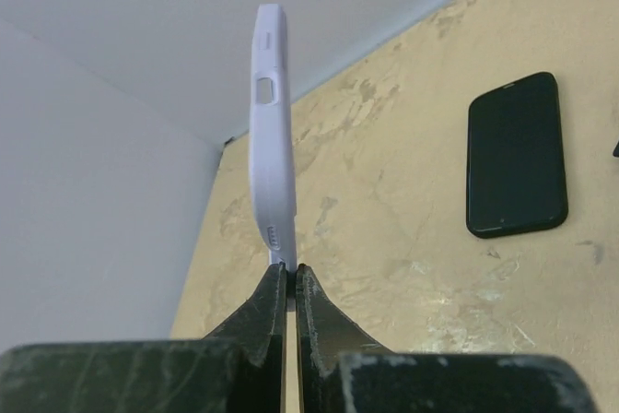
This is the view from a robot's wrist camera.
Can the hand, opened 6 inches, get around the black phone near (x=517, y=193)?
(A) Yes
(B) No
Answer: A
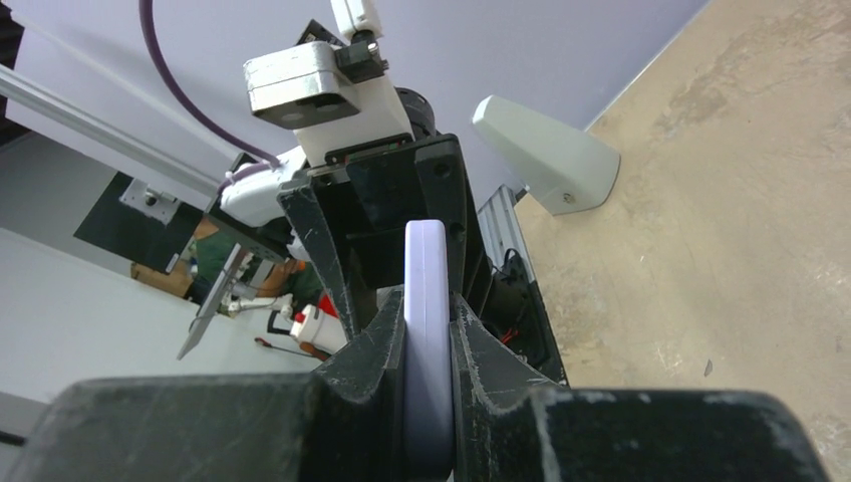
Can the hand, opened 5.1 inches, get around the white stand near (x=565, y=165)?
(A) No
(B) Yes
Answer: B
